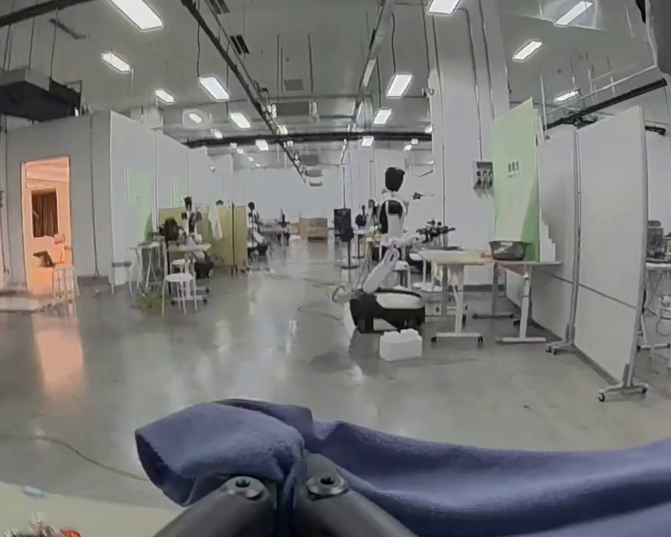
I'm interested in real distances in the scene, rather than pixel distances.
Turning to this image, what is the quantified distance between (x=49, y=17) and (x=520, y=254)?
745.0 centimetres

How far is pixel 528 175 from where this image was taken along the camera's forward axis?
3564mm

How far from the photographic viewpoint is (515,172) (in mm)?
3826

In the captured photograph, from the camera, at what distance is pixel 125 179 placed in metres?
6.363

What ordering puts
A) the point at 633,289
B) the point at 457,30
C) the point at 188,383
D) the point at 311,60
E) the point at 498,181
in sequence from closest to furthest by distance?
the point at 633,289 < the point at 188,383 < the point at 498,181 < the point at 457,30 < the point at 311,60

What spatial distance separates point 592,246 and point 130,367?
3.664 m

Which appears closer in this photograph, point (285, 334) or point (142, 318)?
point (285, 334)

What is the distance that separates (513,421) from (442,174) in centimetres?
411.7

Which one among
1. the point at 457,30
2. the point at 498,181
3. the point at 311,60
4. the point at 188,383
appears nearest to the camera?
the point at 188,383

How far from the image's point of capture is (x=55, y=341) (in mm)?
3614

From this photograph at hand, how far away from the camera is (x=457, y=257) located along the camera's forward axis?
146.35 inches

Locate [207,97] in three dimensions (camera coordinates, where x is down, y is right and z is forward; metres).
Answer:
(-3.087, -2.241, 7.125)

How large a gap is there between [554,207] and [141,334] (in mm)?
4083

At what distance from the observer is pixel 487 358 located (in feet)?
10.698

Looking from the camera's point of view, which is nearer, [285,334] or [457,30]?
[285,334]

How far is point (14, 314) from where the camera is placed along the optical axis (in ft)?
14.914

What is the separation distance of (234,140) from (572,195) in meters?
5.439

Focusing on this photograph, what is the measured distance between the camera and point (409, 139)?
22.808 ft

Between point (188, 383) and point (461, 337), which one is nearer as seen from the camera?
point (188, 383)

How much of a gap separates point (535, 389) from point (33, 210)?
7.591 m

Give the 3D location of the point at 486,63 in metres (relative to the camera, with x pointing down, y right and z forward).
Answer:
(-2.897, 2.213, 5.534)

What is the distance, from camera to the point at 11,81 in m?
4.597

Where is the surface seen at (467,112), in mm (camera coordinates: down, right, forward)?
(-2151, 1866, 5616)
